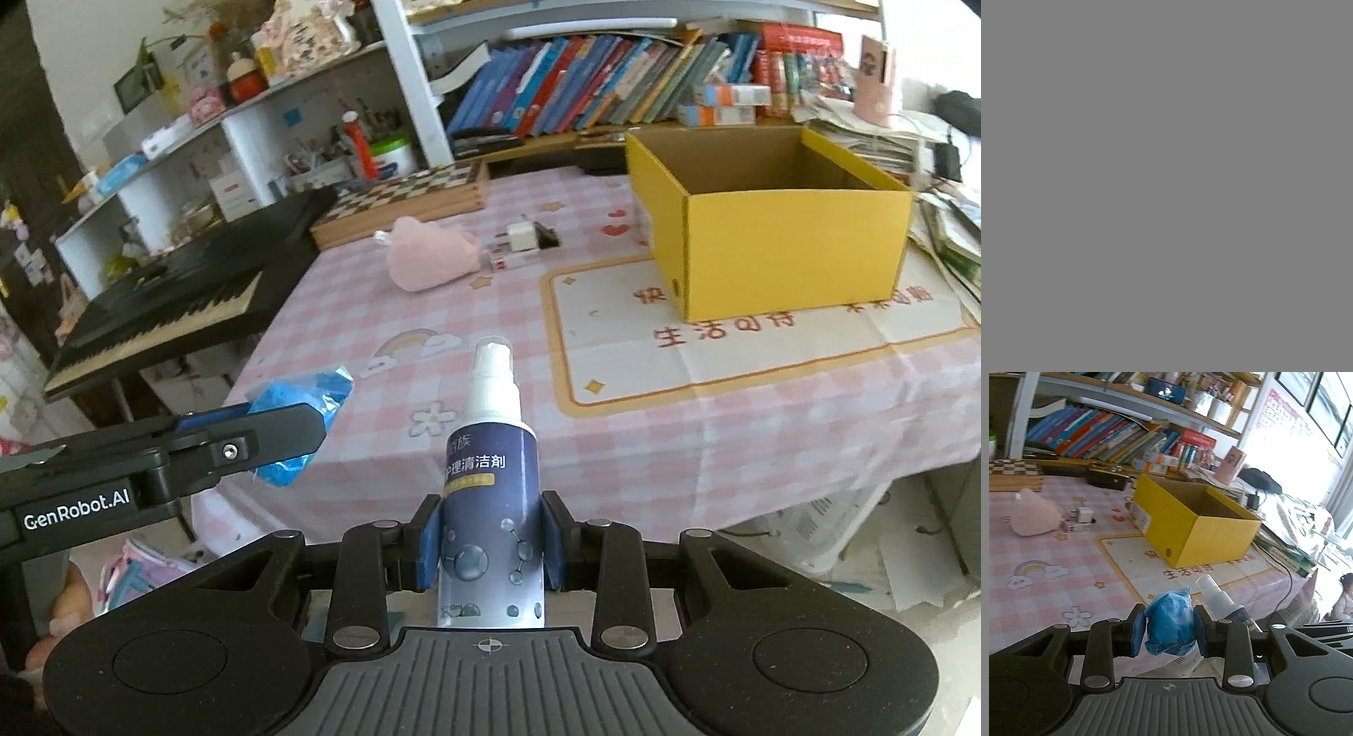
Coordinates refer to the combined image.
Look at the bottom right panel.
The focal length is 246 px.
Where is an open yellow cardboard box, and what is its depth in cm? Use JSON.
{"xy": [1197, 521], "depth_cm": 42.9}
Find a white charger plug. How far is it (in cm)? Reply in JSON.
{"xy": [1084, 515], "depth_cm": 46.6}
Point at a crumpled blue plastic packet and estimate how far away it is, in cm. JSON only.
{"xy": [1171, 626], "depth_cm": 12.6}
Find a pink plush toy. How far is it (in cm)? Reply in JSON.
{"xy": [1035, 515], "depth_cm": 37.9}
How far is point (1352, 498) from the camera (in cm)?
296.4
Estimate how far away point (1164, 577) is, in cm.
44.5
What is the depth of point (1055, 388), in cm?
68.8
